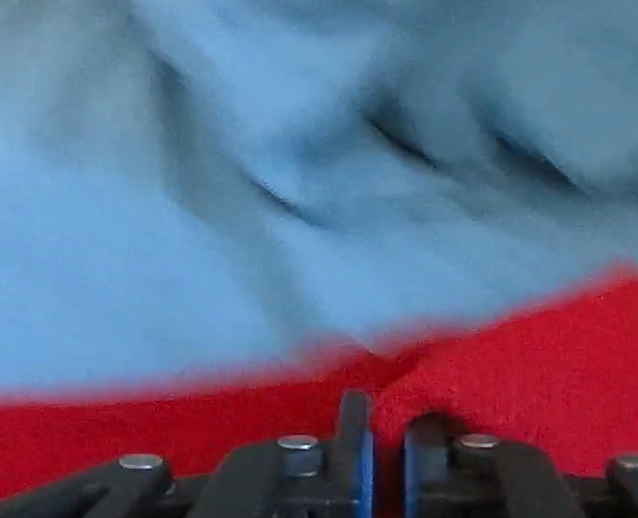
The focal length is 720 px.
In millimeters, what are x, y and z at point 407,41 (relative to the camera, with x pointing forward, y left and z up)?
(279, -35, 88)

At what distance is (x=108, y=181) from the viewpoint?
1.088 ft

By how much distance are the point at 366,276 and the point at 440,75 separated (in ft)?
0.34

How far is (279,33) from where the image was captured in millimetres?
273

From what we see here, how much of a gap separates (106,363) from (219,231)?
0.248ft

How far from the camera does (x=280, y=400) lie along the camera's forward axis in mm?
170

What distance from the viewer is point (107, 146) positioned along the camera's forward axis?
36.5cm

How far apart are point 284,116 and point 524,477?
0.21 m

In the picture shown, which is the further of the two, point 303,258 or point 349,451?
point 303,258

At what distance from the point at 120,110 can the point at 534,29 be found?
0.796 ft

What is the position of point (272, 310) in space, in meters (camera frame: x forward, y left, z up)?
(0.237, 0.015, -0.017)

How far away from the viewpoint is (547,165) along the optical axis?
0.28 meters

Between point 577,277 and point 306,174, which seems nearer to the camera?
point 577,277

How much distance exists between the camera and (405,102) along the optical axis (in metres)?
0.30

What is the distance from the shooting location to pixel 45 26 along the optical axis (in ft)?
2.11

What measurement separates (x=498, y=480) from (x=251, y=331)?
0.492 ft

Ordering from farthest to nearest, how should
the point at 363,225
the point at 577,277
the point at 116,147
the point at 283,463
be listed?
the point at 116,147 > the point at 363,225 > the point at 577,277 > the point at 283,463

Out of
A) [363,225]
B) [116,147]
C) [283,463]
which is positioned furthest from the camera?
[116,147]

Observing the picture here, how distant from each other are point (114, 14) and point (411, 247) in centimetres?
48.9

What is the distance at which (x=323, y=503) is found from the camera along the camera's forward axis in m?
0.09

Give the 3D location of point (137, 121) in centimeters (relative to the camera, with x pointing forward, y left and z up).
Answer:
(38.7, 10.1, 7.6)

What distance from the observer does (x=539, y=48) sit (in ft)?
0.91

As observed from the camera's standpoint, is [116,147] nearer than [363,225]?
No
